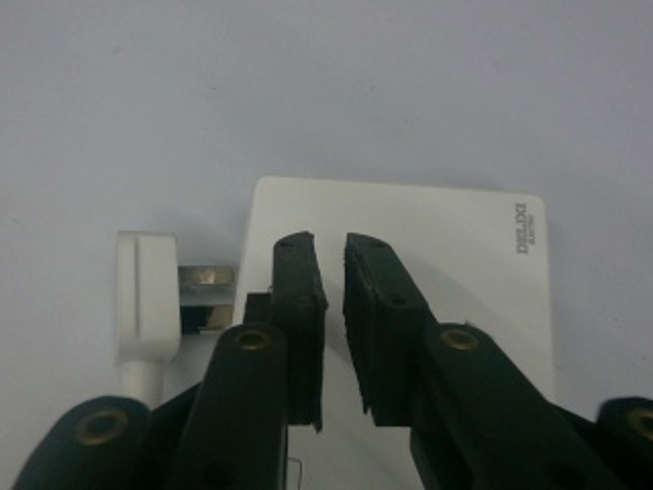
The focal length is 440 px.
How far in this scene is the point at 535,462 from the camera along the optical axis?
48 mm

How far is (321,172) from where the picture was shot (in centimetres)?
16.0

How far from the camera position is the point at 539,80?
0.557ft

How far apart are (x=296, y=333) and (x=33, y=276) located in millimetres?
128

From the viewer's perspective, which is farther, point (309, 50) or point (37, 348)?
point (309, 50)

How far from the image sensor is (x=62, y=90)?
0.570 feet

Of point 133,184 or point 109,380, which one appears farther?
point 133,184

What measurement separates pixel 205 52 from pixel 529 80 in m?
0.126

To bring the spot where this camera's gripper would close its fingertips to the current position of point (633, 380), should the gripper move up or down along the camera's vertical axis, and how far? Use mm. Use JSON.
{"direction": "down", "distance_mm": 31}

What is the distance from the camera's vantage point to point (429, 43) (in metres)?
0.176

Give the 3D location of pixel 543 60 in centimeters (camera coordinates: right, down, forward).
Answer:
(8.1, -6.9, 17.2)

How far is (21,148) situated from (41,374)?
9.1cm

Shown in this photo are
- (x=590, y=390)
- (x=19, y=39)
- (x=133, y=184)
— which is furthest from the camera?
(x=19, y=39)

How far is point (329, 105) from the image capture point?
0.553 ft

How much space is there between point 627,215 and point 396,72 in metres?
0.093

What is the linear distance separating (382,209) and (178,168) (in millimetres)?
80

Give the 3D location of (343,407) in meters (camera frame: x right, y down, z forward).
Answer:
(0.004, 0.041, 0.112)

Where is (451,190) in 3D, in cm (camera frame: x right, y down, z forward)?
(3.5, -1.5, 13.0)

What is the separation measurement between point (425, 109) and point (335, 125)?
1.32 inches

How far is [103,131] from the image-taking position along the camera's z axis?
0.167 meters

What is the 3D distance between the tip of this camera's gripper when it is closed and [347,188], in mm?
32

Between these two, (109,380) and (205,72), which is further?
(205,72)

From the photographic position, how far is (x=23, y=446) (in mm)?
131

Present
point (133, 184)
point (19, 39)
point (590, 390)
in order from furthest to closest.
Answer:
point (19, 39) > point (133, 184) > point (590, 390)

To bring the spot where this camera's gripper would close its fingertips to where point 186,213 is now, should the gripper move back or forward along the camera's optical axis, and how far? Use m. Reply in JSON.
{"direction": "forward", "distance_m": 0.043}

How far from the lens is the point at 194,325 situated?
0.404 ft

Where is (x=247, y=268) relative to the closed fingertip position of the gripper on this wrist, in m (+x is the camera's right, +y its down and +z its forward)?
(-0.021, -0.002, 0.012)
